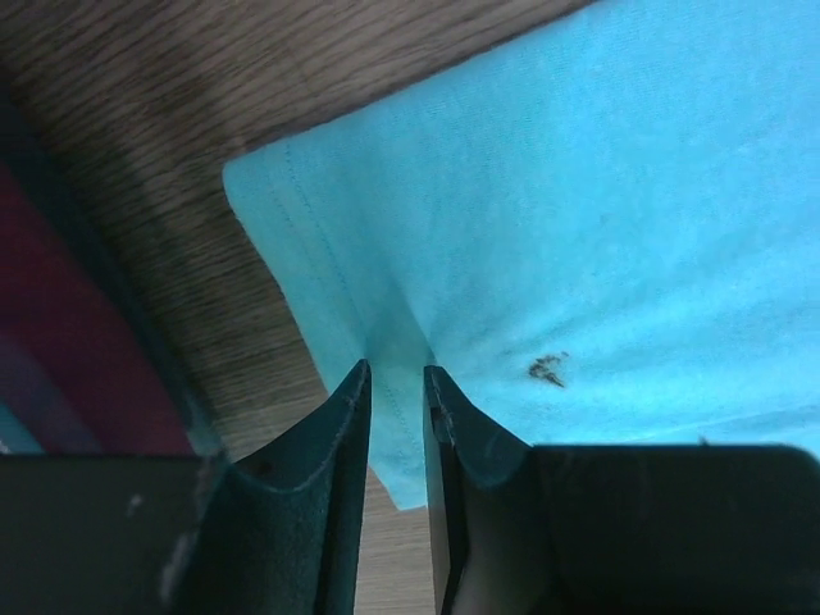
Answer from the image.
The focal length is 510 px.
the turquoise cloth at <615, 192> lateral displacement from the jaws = 5.3 cm to the right
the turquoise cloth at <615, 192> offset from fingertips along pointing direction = 1.8 cm
